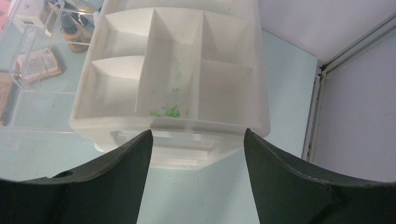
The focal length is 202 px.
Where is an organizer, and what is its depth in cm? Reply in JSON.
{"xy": [116, 121], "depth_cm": 15.8}
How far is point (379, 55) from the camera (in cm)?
46.5
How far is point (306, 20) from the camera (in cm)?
53.4
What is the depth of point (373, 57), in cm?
48.1
